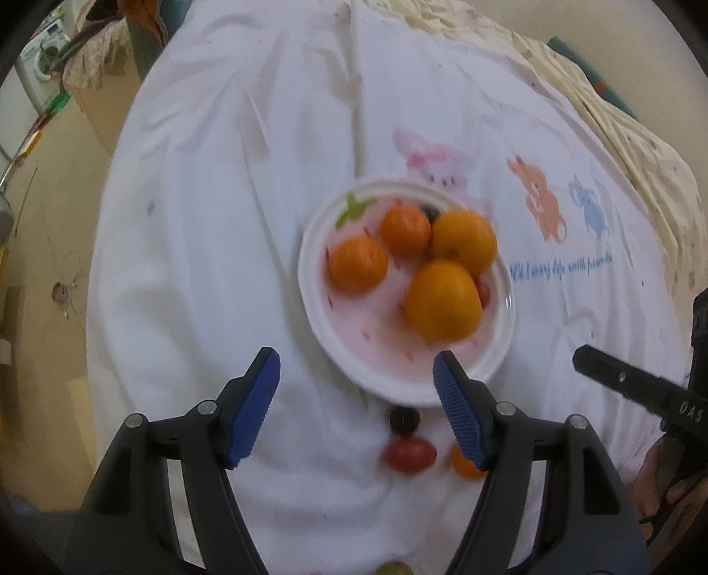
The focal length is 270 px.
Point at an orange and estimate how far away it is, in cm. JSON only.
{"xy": [443, 306], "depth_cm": 17.5}
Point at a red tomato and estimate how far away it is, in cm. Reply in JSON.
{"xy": [409, 456], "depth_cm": 16.5}
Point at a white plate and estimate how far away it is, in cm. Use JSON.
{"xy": [367, 336], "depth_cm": 20.6}
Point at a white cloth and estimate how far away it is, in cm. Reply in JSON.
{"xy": [266, 106], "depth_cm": 23.6}
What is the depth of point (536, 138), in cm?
36.0
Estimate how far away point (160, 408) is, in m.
0.129
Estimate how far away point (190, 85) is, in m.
0.203
